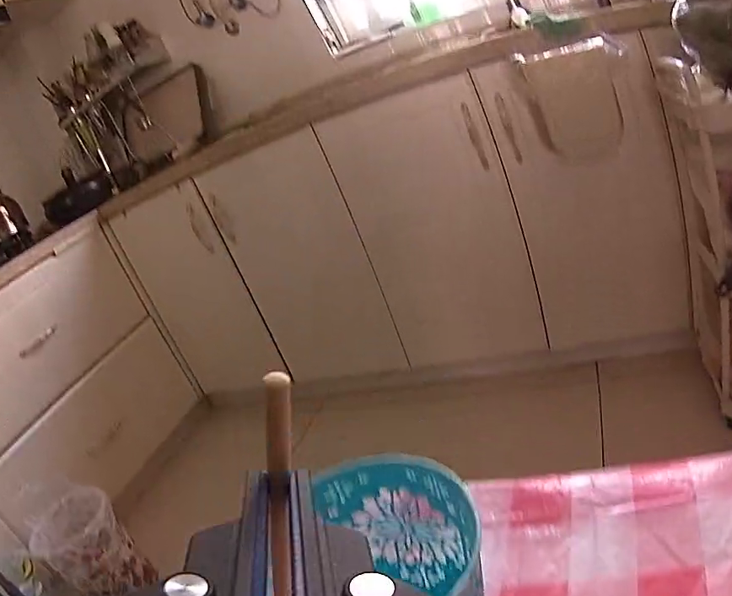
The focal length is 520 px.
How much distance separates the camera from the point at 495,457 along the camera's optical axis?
42.23 inches

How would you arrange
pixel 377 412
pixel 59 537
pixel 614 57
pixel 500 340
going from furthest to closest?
pixel 377 412, pixel 500 340, pixel 59 537, pixel 614 57

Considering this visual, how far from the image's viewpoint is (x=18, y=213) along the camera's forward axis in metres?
1.361

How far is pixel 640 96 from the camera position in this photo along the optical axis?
0.867m

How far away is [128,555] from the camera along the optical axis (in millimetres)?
950

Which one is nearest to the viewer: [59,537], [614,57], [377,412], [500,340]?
[614,57]

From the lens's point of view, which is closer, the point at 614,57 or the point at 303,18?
the point at 614,57

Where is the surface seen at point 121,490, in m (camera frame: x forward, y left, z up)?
(1.287, 0.690, -0.542)

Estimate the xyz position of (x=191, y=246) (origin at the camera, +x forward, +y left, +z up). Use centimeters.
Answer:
(137.3, 47.7, 15.0)

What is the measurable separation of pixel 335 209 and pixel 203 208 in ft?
1.195

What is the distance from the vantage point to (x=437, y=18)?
1.439 m

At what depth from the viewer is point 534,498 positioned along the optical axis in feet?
1.368

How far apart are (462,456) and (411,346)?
0.333 meters

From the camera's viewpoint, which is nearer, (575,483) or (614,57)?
(575,483)

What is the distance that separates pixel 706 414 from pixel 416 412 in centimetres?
72.7

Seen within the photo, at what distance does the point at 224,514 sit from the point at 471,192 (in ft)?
3.175

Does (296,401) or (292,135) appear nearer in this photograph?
(292,135)

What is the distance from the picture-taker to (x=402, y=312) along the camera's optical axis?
129.0cm

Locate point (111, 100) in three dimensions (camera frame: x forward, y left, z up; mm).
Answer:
(1690, 916, 774)

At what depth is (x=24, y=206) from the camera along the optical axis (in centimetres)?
168.5

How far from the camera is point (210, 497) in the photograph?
1269mm

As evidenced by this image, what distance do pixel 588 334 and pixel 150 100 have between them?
1622 millimetres

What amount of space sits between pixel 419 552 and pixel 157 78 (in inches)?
74.15
